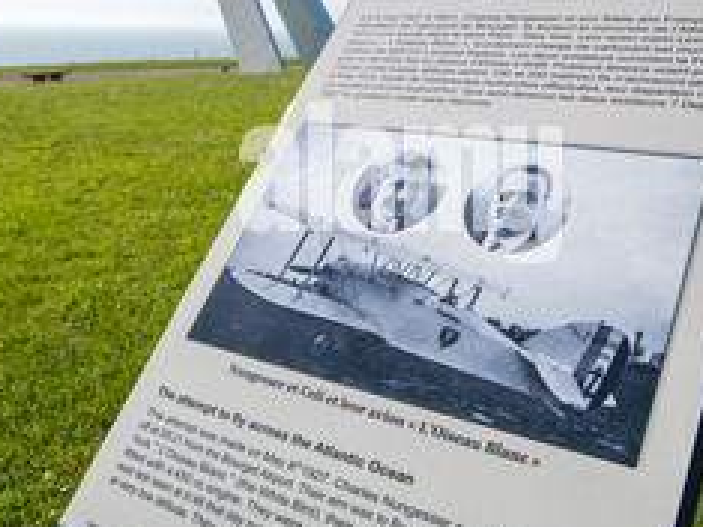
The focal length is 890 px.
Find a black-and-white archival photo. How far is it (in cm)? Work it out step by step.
Pixel: (471, 279)
Opposite edges: (231, 256), (680, 291)
Apparent span = √((680 - 231)² + (291 - 256)²) = 450 px
True span ≈ 39.5 cm
Distance = focal length × true span / apparent span = 890 × 39.5 / 450 = 78.1 cm
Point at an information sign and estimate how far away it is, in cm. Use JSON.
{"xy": [465, 372], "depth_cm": 73.8}
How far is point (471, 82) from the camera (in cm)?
89.8
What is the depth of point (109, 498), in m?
0.826
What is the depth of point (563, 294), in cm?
73.8
